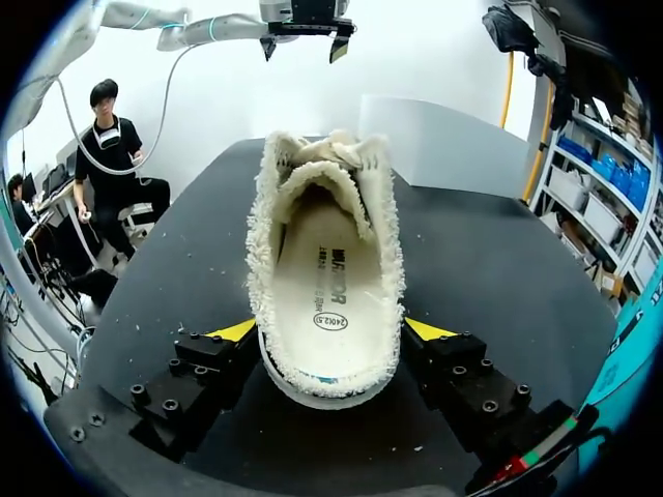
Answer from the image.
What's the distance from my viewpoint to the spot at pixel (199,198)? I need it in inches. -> 10.5 inches
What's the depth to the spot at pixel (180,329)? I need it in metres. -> 0.116 metres
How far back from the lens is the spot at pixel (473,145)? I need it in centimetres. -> 28.1 centimetres
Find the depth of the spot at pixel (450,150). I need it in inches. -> 11.4 inches
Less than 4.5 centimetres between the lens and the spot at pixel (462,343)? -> nope
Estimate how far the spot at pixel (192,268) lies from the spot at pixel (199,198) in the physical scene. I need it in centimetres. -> 15.2 centimetres
